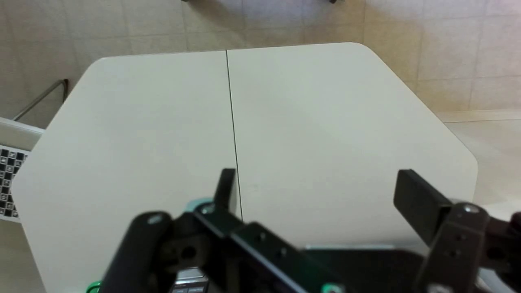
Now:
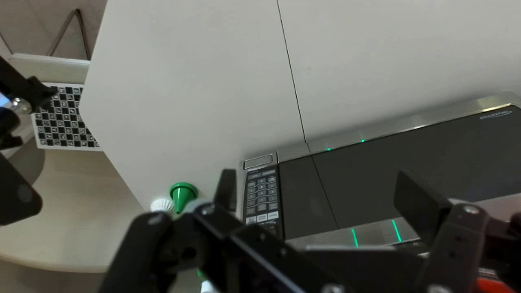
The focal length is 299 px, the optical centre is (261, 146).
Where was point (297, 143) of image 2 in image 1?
hidden
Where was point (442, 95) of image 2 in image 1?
[383, 232]
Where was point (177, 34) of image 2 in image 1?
[131, 131]
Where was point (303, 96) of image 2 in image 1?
[247, 210]
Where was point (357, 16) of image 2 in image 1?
[304, 147]
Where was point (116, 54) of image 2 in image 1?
[66, 139]
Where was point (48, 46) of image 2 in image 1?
[23, 106]
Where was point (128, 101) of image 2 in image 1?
[65, 185]
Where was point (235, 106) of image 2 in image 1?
[177, 208]
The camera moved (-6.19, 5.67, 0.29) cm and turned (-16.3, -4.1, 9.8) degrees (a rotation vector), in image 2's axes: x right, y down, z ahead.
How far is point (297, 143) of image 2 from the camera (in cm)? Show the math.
Same point in image 1: hidden, so can't triangulate
Depth ≈ 67.2 cm
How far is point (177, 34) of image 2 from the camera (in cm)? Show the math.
Same point in image 1: (131, 131)
Lens distortion: small
Without the rotation = (131, 131) rotated by (16.3, 4.1, -9.8) degrees = (143, 66)
Disparity in x = 143 - 177 = -34 px
Pixels from centre = 143 - 261 = -118 px
Depth = (focal length * move right - pixels from centre * move ahead) / disparity = (299 * (-6.19) - (-118) * 0.29) / (-34) = (-1850.81 - (-34.22)) / (-34) = -1816.59 / (-34) = 53.4 cm
